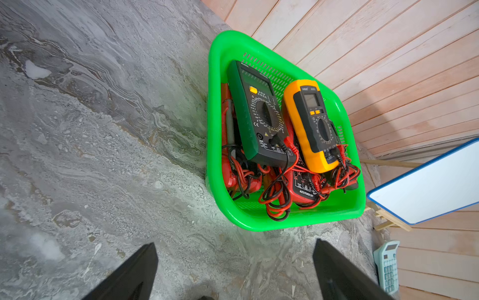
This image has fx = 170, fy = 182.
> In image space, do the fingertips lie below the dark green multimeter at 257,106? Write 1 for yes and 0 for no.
1.
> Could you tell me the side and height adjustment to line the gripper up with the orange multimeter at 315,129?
Needs 12.0 cm to the right and 0.4 cm up to point at the orange multimeter at 315,129.
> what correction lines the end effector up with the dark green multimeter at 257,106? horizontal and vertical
I'd say 3.1 cm to the right and 3.6 cm up.
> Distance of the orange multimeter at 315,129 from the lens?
25.2 cm from the camera.
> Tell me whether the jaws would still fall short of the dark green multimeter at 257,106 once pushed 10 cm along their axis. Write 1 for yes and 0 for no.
1
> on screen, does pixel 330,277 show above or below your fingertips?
In the image, pixel 330,277 is below the fingertips.
